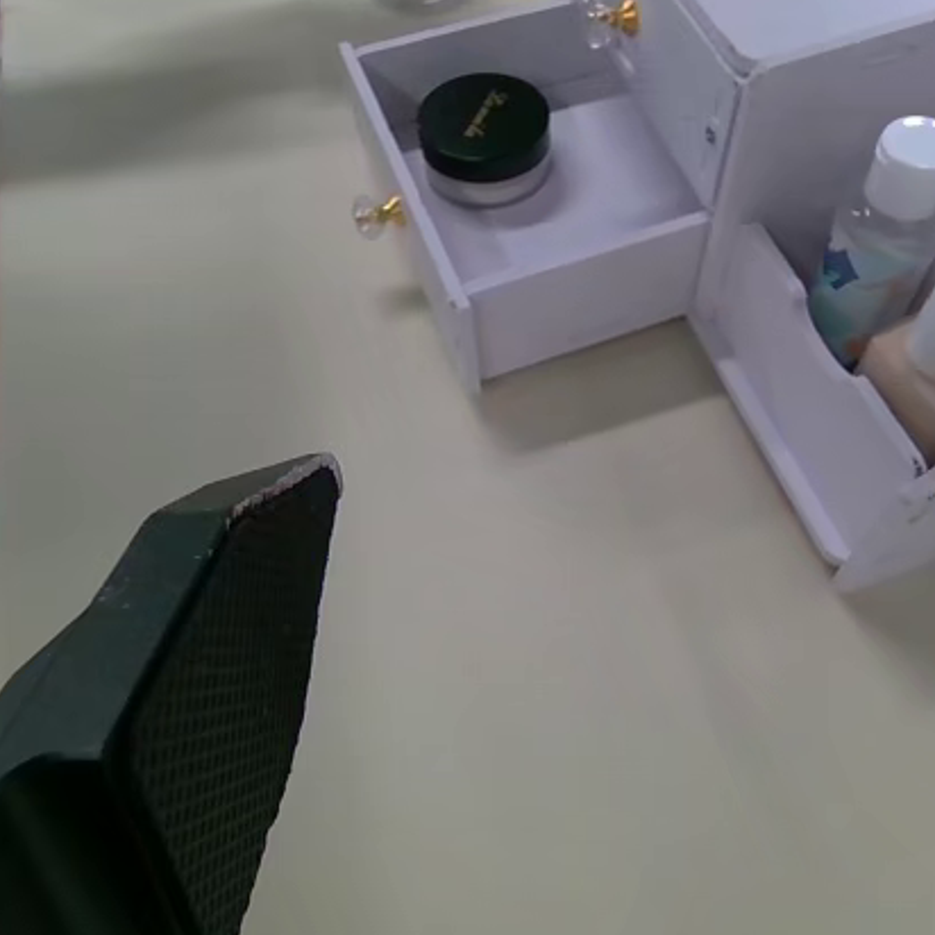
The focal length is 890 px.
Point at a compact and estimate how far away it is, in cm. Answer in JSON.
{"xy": [486, 121], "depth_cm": 35.3}
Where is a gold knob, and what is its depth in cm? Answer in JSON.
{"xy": [371, 214], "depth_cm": 33.8}
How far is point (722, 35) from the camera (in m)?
0.26
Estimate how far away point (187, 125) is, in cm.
41.3
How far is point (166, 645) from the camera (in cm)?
6.1
